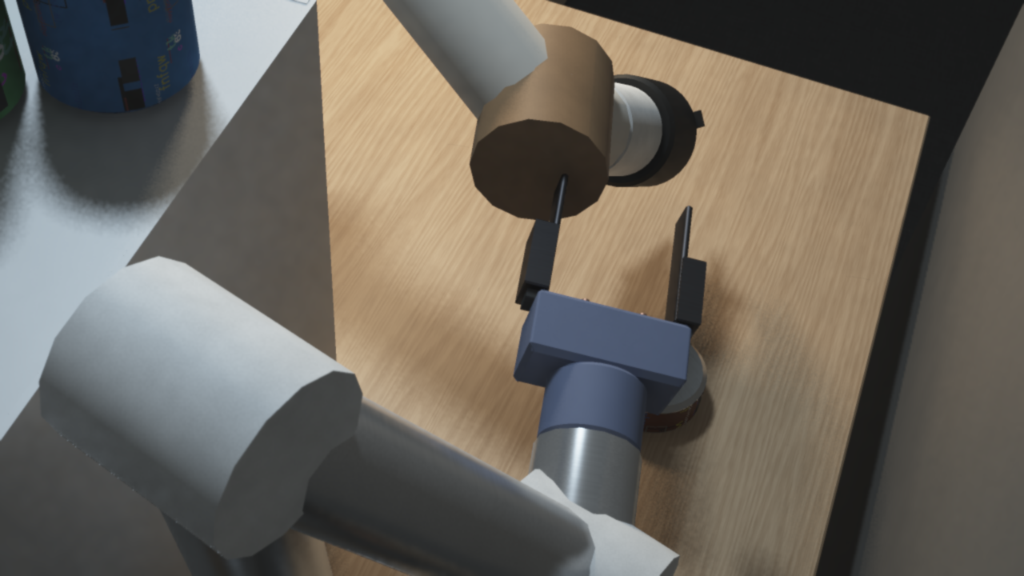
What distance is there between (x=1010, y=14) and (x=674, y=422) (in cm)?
242.1

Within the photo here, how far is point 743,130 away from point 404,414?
0.48m

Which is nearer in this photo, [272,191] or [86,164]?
[86,164]

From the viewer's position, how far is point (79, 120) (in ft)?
1.93

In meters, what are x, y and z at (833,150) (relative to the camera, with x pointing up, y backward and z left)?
(0.135, -1.184, -0.315)

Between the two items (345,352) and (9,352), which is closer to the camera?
(9,352)

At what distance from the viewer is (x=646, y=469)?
927 millimetres

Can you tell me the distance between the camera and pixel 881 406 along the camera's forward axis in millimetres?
1128

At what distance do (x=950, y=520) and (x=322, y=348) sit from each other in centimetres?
43.6

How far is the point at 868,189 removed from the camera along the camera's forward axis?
45.34 inches

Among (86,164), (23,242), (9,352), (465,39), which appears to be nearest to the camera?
(9,352)

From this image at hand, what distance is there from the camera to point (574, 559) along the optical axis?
1.888ft

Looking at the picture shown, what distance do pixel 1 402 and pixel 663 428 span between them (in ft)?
1.85

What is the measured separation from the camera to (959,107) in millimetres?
2704

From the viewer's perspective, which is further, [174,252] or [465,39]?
[465,39]

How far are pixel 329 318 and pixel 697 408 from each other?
30.1cm

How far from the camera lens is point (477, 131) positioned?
0.75m

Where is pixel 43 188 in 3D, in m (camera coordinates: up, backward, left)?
(0.046, -0.558, 0.217)

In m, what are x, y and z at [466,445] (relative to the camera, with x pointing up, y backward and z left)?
(-0.121, -0.928, 0.035)

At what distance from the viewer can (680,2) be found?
9.450 feet

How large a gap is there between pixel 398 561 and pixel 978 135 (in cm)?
81.6

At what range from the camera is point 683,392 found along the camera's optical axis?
93.4 cm

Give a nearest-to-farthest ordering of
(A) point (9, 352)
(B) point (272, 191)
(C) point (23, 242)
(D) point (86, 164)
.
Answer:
(A) point (9, 352) < (C) point (23, 242) < (D) point (86, 164) < (B) point (272, 191)
